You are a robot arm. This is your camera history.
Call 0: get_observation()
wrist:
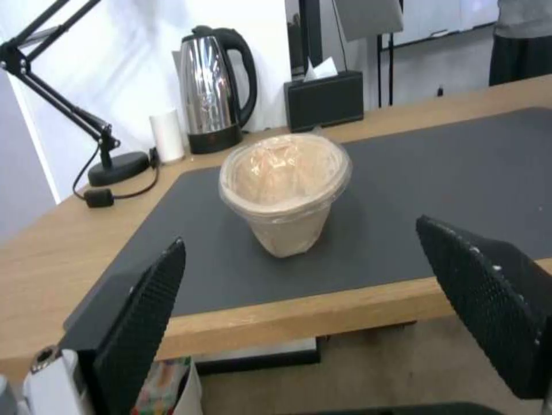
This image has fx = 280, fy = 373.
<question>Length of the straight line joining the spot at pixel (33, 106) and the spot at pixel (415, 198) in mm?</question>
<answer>1073 mm</answer>
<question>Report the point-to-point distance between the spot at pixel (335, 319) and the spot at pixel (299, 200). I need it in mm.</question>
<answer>Approximately 82 mm.</answer>
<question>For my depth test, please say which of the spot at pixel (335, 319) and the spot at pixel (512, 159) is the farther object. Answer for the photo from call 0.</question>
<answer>The spot at pixel (512, 159) is more distant.</answer>
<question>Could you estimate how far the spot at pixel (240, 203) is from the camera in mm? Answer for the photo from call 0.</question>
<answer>249 mm or so.</answer>
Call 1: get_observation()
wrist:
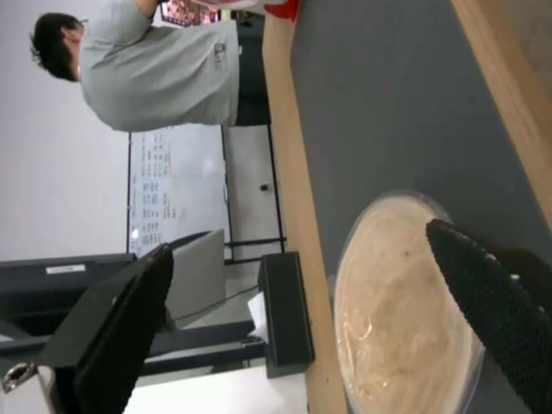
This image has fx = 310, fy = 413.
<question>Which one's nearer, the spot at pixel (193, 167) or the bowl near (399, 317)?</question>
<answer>The bowl near (399, 317) is closer.</answer>
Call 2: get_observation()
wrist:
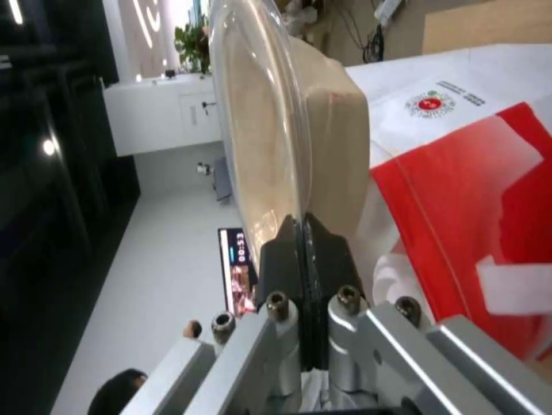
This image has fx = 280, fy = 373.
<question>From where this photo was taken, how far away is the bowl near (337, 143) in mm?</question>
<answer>Roughly 162 mm.</answer>
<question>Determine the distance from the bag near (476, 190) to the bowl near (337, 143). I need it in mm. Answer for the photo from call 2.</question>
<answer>Around 111 mm.</answer>
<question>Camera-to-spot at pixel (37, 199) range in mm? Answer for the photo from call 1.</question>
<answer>It's roughly 2749 mm from the lens.</answer>
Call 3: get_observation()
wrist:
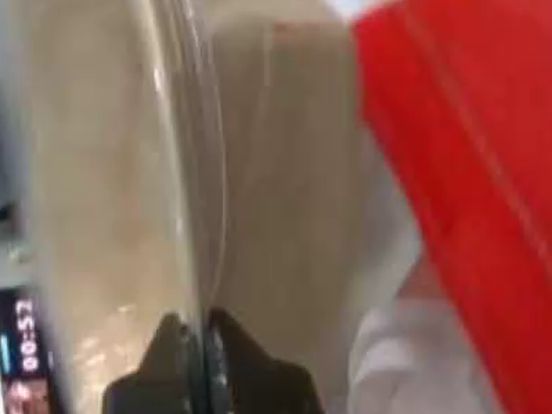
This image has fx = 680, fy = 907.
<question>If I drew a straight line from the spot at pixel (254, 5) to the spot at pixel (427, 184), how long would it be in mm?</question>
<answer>It's about 50 mm.</answer>
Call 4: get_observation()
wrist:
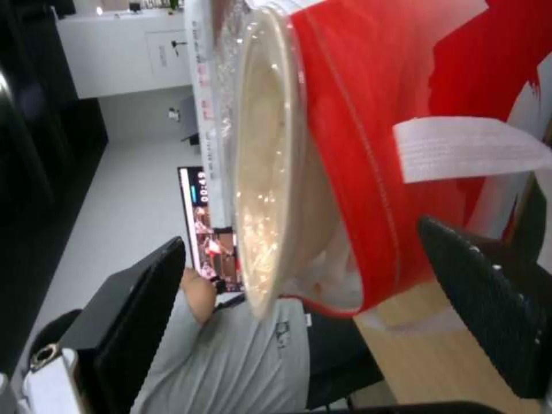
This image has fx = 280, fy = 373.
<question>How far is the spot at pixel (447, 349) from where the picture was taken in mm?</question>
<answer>Its depth is about 414 mm.</answer>
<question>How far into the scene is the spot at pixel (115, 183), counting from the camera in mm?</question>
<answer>3894 mm or so.</answer>
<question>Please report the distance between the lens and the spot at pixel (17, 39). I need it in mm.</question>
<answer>3170 mm.</answer>
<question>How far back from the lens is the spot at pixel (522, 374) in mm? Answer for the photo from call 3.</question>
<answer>It's about 146 mm away.</answer>
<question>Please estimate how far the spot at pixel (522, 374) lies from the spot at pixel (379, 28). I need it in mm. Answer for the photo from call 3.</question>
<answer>About 70 mm.</answer>
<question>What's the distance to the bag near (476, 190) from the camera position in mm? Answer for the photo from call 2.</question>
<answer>Depth: 193 mm.</answer>
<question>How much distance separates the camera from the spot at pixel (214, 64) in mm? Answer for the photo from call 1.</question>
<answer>That's 1247 mm.</answer>
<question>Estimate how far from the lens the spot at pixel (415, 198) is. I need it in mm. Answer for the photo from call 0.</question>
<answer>It's about 357 mm away.</answer>
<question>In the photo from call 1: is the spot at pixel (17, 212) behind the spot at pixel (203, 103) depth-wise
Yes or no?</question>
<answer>yes</answer>
